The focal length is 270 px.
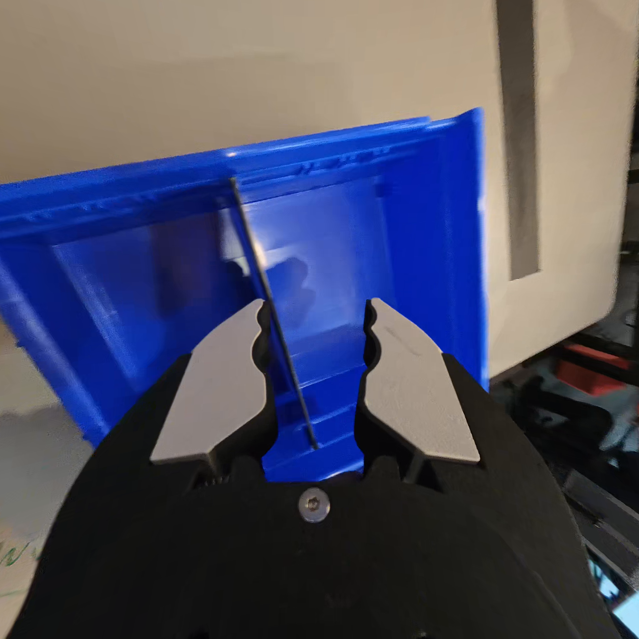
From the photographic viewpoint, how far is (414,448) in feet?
0.208

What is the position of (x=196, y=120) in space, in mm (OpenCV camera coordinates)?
(-90, -146, 197)

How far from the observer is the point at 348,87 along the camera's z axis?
0.721 ft

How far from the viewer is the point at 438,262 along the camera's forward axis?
21.2cm

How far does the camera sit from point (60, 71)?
16.9 centimetres

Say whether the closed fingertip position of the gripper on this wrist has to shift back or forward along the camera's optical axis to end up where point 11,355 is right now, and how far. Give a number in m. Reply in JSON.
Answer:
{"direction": "forward", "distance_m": 0.059}

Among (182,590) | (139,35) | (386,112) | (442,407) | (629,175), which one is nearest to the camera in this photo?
(182,590)

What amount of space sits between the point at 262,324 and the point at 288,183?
4.86 inches

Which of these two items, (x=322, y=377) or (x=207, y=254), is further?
(x=322, y=377)

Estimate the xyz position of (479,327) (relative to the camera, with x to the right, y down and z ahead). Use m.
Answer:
(0.117, 0.006, 0.196)

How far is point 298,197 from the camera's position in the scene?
229 mm

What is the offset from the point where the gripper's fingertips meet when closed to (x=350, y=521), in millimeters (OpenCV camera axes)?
(6, 44, -97)

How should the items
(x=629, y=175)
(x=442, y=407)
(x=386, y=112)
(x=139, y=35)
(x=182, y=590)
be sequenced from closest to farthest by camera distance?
(x=182, y=590) < (x=442, y=407) < (x=139, y=35) < (x=386, y=112) < (x=629, y=175)

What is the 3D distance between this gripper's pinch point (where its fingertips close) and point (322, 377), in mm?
157

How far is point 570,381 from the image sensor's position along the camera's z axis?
2.132m

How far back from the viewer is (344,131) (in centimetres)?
13.1

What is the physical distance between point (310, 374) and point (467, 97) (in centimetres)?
30.5

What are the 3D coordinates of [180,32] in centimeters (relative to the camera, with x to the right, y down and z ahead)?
(-9.4, -19.4, 18.1)

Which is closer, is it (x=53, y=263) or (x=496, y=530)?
(x=496, y=530)

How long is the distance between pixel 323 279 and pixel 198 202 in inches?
4.80

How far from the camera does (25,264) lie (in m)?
0.156

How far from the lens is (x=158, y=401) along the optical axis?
0.075 m

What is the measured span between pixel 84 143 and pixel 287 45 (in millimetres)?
161

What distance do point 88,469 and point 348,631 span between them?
6.0 centimetres

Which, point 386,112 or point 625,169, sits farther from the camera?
point 625,169

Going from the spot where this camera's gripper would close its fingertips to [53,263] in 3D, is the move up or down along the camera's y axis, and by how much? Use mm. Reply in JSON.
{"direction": "up", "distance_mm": 31}

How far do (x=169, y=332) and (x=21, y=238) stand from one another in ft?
0.348
